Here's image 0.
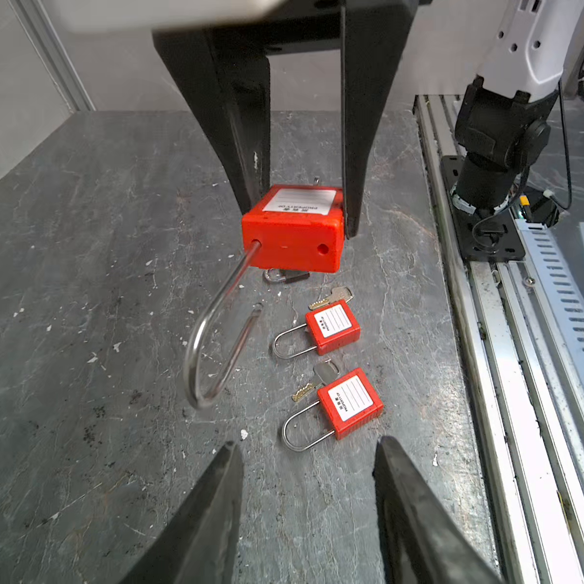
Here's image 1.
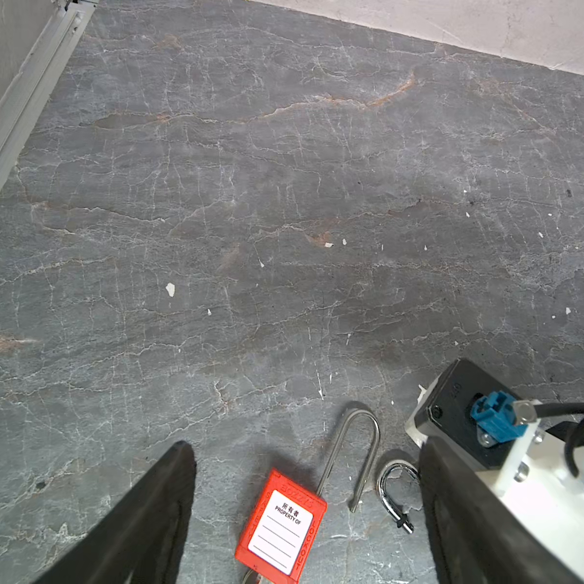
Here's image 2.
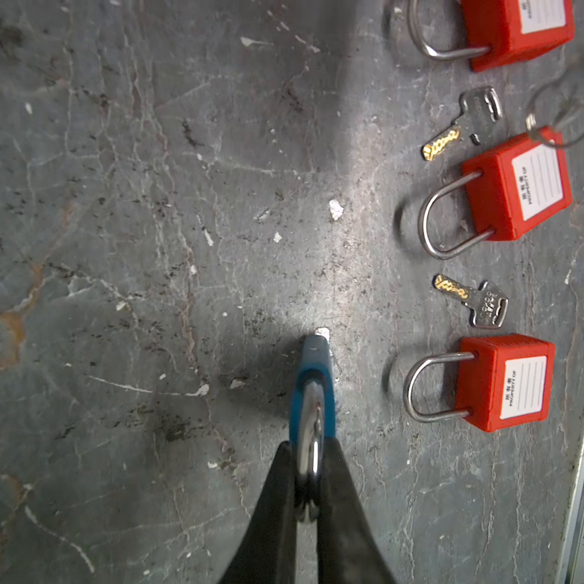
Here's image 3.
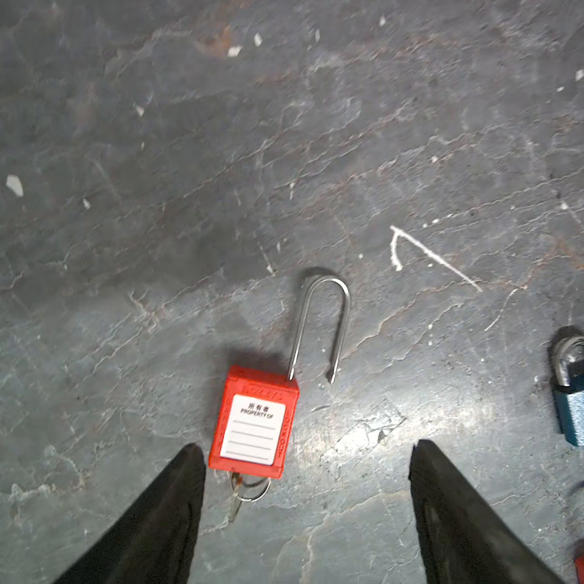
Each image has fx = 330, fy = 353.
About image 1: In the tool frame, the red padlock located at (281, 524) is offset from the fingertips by 1.4 cm to the left, 11.9 cm down and 4.9 cm forward.
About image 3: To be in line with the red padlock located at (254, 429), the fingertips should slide 2.6 cm to the left.
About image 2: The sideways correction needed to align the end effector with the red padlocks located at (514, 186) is 9.4 cm to the right.
